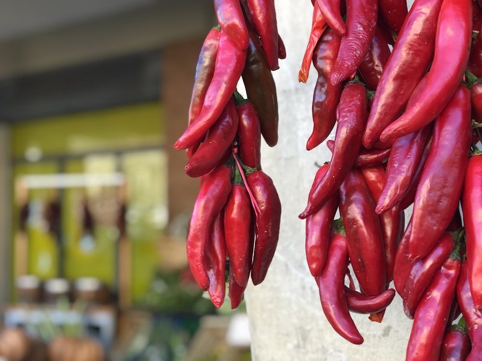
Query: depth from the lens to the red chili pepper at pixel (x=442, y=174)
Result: I'd say 57.8 cm.
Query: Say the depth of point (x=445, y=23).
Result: The depth is 58.6 cm.
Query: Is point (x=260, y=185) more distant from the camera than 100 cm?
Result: No.
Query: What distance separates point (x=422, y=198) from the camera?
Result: Point (x=422, y=198) sits about 57.8 cm away.
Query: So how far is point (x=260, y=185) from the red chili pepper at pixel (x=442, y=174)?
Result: The distance is about 16.6 cm.
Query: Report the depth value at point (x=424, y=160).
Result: 60.4 cm.
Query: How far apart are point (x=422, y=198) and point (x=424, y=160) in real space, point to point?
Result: ~3.8 cm
